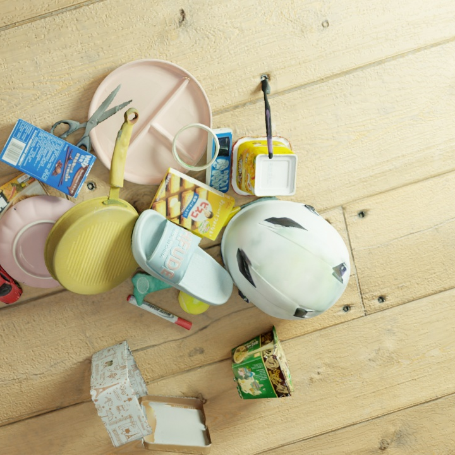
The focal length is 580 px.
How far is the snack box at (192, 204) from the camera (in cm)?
109.0
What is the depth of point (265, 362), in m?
1.138
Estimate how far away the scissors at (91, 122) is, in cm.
104.6
